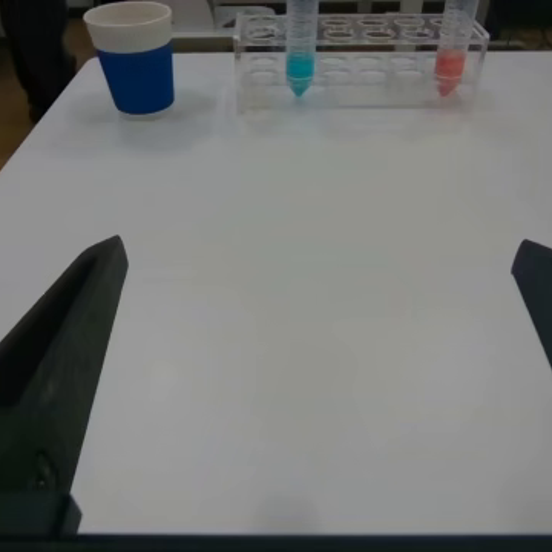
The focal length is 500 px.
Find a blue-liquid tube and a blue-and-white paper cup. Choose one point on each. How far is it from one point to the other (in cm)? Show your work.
Blue-liquid tube: pixel (298, 59), depth ≈ 47.2 cm
Blue-and-white paper cup: pixel (128, 46), depth ≈ 42.7 cm
Gap in the image plane ≈ 14.9 cm
Depth gap = 47.2 − 42.7 = 4.5 cm
Total distance = √(gap in the image plane² + depth gap²) = √(14.9² + 4.5²) = 15.6 cm
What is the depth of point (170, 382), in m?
0.27
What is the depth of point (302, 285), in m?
0.32
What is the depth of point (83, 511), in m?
0.22
